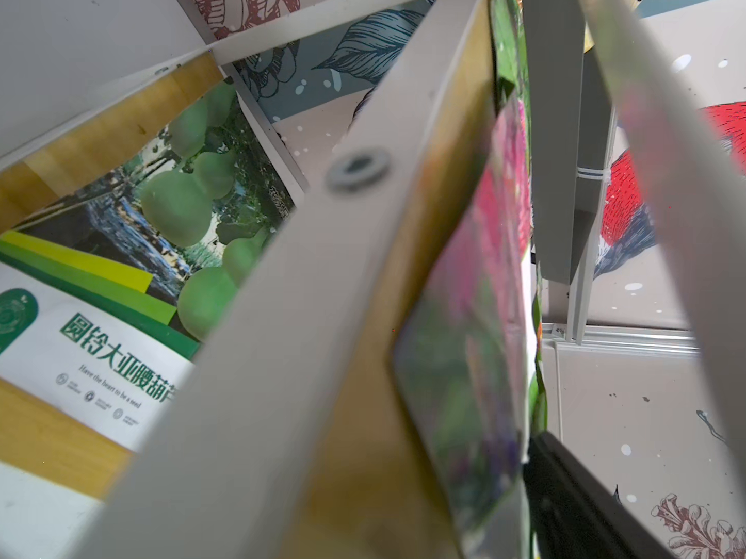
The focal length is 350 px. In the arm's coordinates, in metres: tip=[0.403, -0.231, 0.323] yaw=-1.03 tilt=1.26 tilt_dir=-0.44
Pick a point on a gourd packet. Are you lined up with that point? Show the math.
Gourd packet: at (118, 277)
Where the gripper would land, going straight down: (76, 387)
Error right in the picture ~ 0.012 m
Error up in the picture ~ 0.044 m
Picture right, in the arm's axes = (cos(yaw), sin(yaw)) = (cos(-1.03), sin(-1.03)) = (0.515, -0.857)
Picture up, in the arm's axes = (-sin(yaw), cos(yaw)) = (0.857, 0.515)
Move = error right * picture right + error up * picture up = 0.012 * (0.515, -0.857) + 0.044 * (0.857, 0.515) = (0.044, 0.012) m
New position = tip + move = (0.403, -0.231) + (0.044, 0.012) = (0.447, -0.219) m
Length of the move = sqrt(0.044**2 + 0.012**2) = 0.046 m
Lined up (within 0.02 m)? 0.046 >= 0.02, so no
